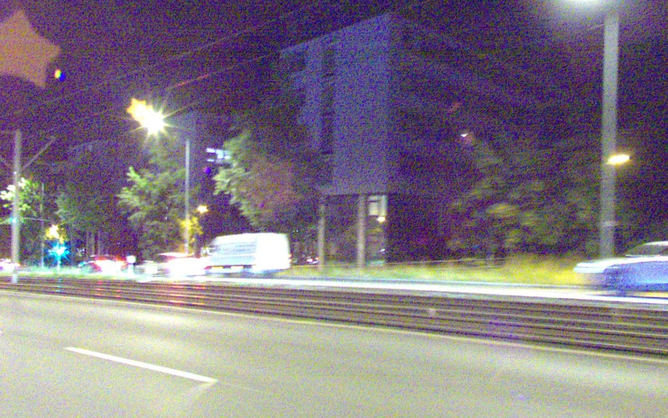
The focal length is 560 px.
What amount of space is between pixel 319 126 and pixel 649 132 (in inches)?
1273

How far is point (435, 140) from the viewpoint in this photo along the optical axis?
1975 inches

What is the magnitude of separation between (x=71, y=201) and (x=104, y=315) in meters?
50.1

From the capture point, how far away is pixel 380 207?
46.6 meters

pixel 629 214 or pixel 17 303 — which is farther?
pixel 629 214

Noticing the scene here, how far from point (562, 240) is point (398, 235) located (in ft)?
56.0

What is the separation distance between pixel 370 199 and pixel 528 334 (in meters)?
38.2

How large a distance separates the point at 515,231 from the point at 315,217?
1315cm

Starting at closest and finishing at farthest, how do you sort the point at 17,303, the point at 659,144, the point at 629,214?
1. the point at 17,303
2. the point at 629,214
3. the point at 659,144

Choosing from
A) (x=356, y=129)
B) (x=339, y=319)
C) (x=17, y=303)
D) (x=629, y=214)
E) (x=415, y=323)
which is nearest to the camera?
(x=415, y=323)

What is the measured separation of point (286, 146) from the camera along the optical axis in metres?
36.1

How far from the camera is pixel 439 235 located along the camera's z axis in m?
51.0

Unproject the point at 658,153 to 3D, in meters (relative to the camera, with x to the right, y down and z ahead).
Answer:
(31.38, -5.14, 56.22)

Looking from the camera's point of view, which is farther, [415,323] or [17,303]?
[17,303]

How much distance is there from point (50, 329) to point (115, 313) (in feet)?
6.35

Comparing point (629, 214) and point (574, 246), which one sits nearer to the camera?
point (629, 214)

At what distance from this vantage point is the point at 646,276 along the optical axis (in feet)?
53.5

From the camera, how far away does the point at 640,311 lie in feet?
38.2

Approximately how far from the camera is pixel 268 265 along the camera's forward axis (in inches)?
1278

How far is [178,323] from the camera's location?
1006 centimetres

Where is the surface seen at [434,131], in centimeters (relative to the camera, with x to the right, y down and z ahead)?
(878, -655, 5013)

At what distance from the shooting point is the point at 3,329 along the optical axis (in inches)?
394

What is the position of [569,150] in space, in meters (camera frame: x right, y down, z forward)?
(13.74, -3.32, 33.80)
